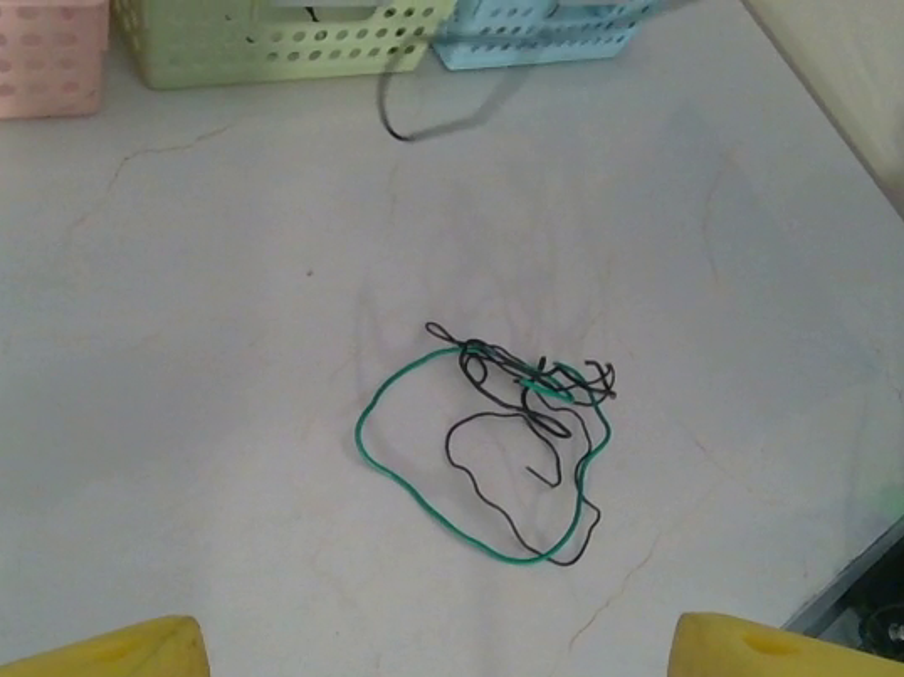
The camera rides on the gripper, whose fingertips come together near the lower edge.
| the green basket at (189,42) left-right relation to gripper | left |
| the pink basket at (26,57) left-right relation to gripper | left |
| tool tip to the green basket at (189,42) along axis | 34.0 centimetres |
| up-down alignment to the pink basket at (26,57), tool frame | 8.5 centimetres up |
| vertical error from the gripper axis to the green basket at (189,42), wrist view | 9.4 centimetres up |
